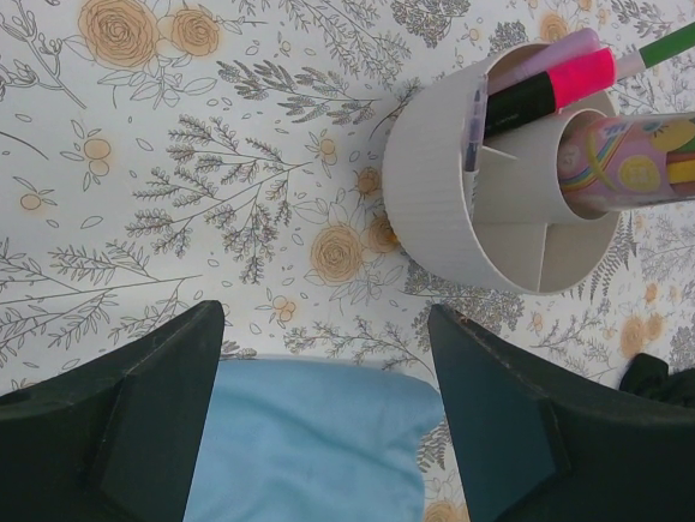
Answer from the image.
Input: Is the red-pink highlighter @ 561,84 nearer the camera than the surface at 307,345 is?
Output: yes
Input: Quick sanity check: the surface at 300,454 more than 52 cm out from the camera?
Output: no
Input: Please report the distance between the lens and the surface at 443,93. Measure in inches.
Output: Its depth is about 10.9 in.
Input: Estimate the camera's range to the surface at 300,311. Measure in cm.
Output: Roughly 30.9 cm.
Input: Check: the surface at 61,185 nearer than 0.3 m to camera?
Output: yes
